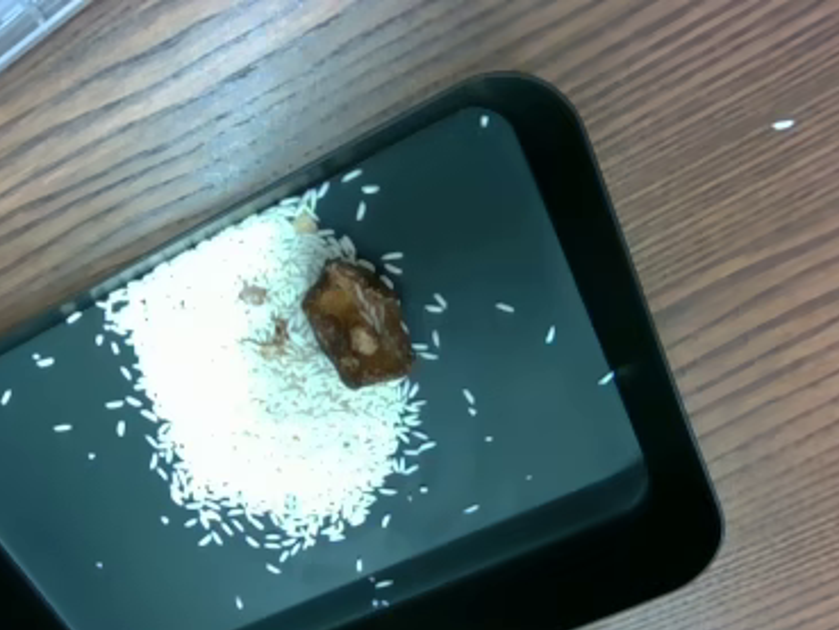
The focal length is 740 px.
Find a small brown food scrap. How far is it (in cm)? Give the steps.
Position in the image: (351, 305)
Endpoints: (330, 261), (386, 381)
Apparent size = √((386 − 330)² + (381 − 261)²) = 132 px
True size ≈ 4.4 cm
Depth = focal length × true size ÷ apparent size = 740 × 4.4 ÷ 132 = 24.7 cm
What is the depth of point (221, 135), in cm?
24.3
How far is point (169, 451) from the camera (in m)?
0.28
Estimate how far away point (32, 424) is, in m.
0.28
